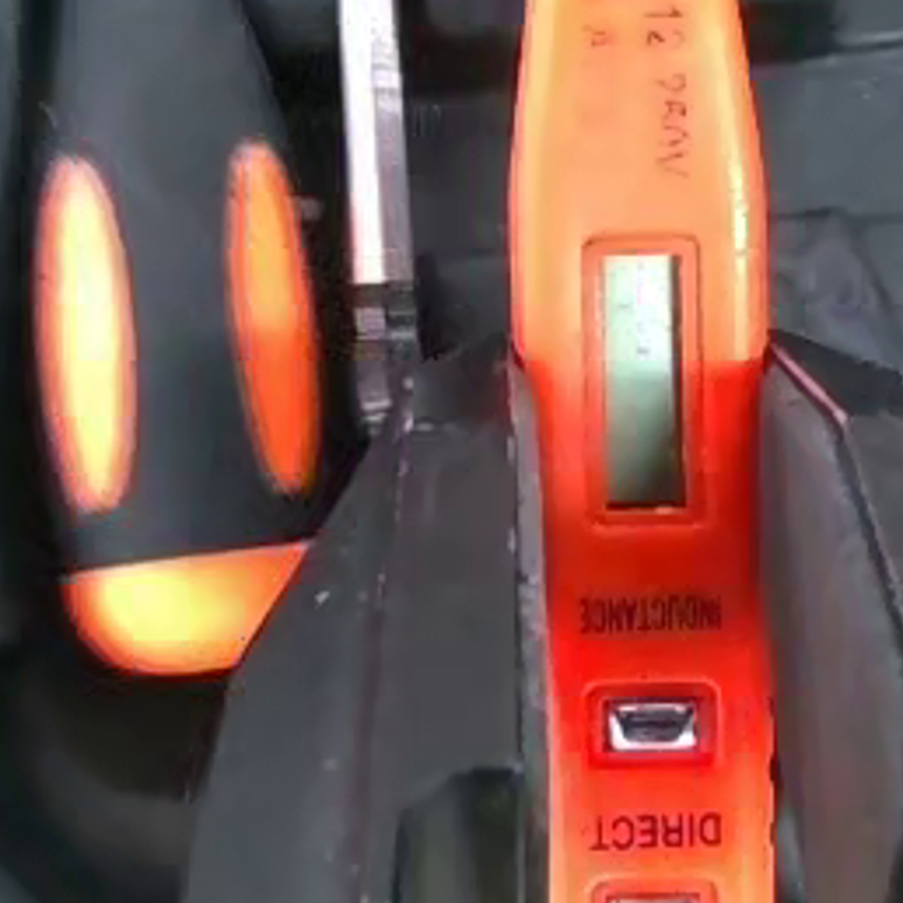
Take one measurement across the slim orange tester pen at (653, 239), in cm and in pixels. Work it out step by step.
Physical span ≈ 1.7 cm
Opposite edges: (508, 241), (767, 238)
Apparent span = √((767 - 508)² + (241 - 238)²) = 259 px
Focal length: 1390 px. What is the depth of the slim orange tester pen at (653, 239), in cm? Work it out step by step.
Depth = focal length × physical span / apparent span = 1390 × 1.7 / 259 = 9.1 cm
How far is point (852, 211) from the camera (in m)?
0.138
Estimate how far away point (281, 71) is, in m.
0.132
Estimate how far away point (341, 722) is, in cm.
6.2
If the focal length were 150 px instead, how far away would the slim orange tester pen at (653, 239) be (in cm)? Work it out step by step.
Depth = focal length × physical span / apparent span = 150 × 1.7 / 259 = 1.0 cm
